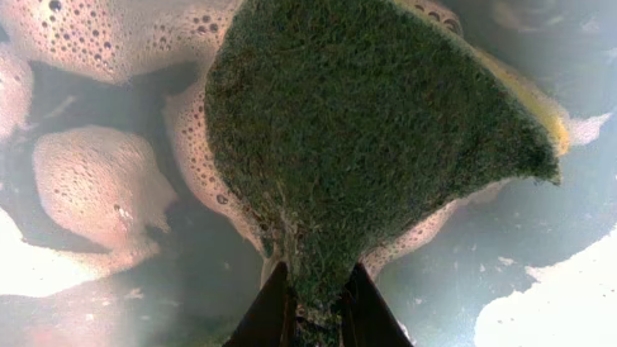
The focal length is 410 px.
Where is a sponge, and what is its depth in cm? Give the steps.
Location: (368, 123)
Edge pixels: (228, 186), (461, 39)
Size in pixels = √((461 - 228)² + (186 - 39)²) = 275 px
Actual size ≈ 5.7 cm
Depth = focal length × actual size / size in pixels = 410 × 5.7 / 275 = 8.5 cm
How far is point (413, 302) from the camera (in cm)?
9.8
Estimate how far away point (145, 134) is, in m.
0.085
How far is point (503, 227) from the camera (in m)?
0.094
